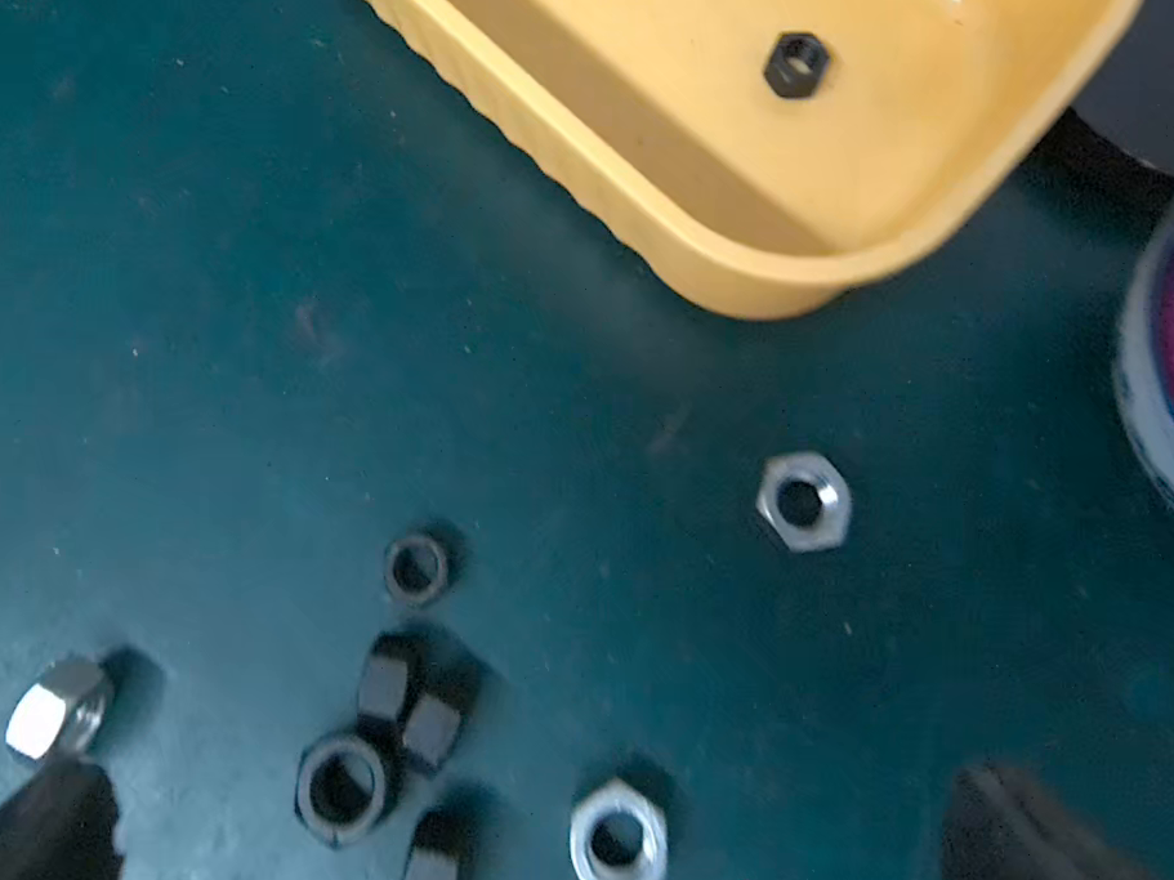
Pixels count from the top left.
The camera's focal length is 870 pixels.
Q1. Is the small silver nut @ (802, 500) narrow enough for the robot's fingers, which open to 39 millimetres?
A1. Yep.

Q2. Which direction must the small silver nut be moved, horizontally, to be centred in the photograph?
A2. left

